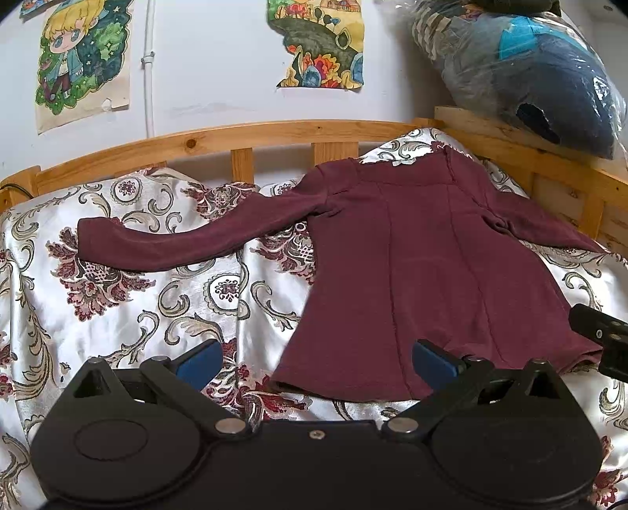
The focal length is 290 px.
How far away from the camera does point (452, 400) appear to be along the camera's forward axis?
70mm

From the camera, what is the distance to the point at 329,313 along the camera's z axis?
1.088 ft

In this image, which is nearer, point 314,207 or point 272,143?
point 314,207

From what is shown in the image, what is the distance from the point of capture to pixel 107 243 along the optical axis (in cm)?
39.3

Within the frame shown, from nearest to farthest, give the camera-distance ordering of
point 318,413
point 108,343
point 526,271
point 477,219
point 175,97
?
point 318,413 < point 108,343 < point 526,271 < point 477,219 < point 175,97

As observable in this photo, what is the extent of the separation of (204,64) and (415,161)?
54.6 centimetres

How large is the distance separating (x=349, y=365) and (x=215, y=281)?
0.730 ft

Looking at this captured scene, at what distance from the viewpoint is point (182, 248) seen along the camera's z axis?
45.0 cm

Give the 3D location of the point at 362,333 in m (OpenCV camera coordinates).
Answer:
(0.046, 0.062, 0.306)

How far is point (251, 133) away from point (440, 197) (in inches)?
16.60

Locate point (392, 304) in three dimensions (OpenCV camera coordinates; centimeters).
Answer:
(8.5, 3.5, 33.6)

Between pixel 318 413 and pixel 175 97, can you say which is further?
pixel 175 97

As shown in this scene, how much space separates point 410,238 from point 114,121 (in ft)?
2.423

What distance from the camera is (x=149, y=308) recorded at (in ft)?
1.138

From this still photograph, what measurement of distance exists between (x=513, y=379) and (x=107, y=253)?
0.510m

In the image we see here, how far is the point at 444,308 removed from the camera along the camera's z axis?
1.058 feet

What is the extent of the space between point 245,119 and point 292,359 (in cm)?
60.5

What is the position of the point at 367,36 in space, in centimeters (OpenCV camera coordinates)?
(12.9, -62.7, 59.3)

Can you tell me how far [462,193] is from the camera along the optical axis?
494 millimetres

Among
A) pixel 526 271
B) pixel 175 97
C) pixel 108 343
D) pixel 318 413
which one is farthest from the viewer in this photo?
pixel 175 97

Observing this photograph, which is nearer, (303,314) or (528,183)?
(303,314)

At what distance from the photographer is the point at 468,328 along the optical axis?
293 millimetres

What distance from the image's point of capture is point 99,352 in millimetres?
272
